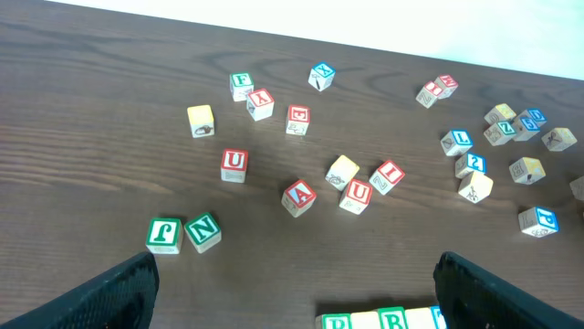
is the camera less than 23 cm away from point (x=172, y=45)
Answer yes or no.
no
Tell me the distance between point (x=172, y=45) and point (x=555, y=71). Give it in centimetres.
approximately 81.8 cm
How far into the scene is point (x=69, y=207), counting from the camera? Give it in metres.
approximately 0.335 m
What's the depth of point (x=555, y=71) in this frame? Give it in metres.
approximately 0.667 m
